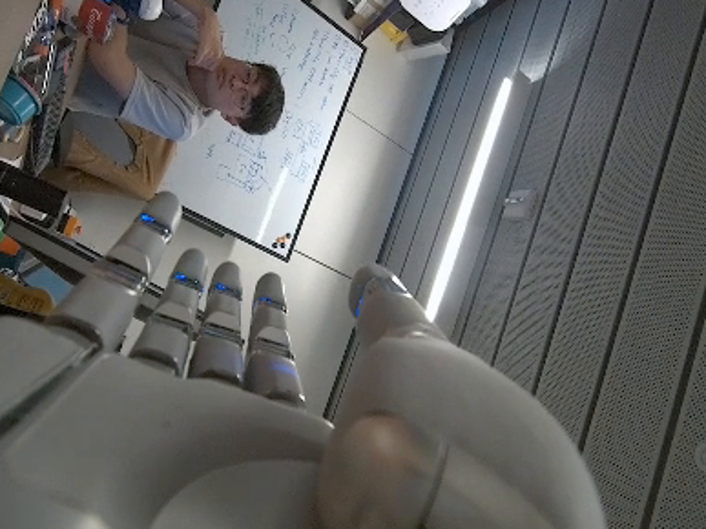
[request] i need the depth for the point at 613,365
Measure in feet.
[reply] 4.5
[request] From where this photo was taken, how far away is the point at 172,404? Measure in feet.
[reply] 0.2
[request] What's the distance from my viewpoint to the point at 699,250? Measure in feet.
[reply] 4.4
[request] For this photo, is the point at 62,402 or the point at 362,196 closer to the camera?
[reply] point at 62,402
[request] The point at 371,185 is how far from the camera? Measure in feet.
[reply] 8.3
